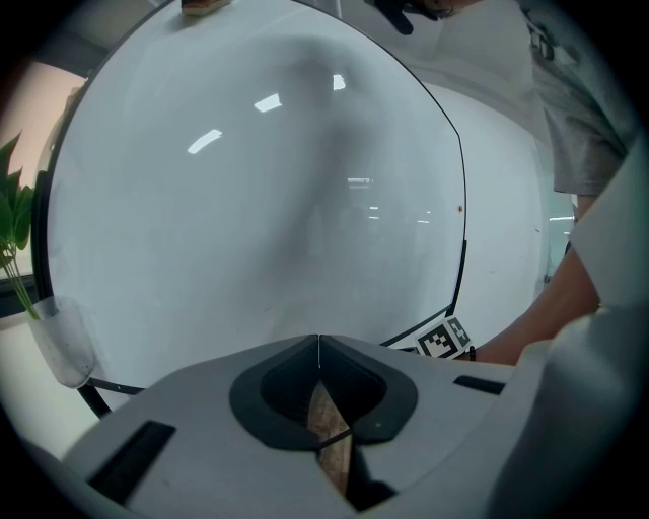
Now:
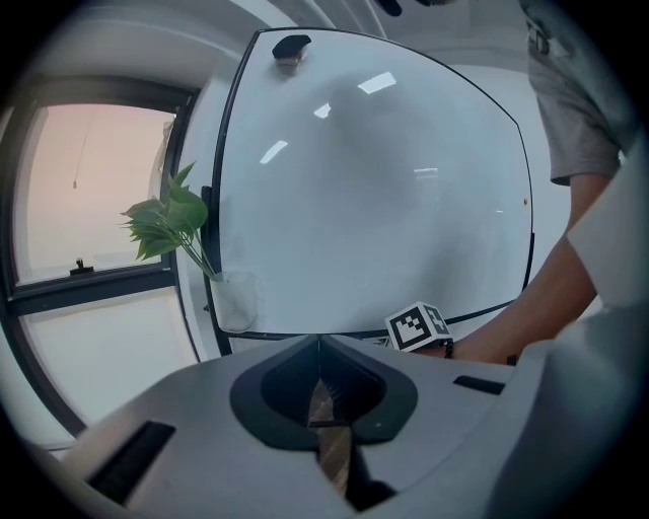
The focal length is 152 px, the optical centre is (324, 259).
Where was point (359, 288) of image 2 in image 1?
[222, 332]
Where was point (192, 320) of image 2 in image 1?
out of view
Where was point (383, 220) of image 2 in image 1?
[254, 220]
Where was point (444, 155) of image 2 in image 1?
[370, 137]
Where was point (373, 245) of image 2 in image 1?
[236, 264]
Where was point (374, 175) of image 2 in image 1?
[245, 146]
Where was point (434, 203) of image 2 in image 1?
[348, 197]
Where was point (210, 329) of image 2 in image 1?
out of view
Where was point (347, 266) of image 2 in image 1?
[193, 299]
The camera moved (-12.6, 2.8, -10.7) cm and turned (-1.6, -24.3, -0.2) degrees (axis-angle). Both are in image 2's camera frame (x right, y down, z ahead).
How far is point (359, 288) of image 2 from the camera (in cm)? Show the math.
In image 1: (222, 332)
Lens distortion: too large to triangulate
Estimated depth ≈ 31.3 cm
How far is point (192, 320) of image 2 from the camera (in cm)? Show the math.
In image 1: out of view, so can't triangulate
Estimated depth ≈ 51.1 cm
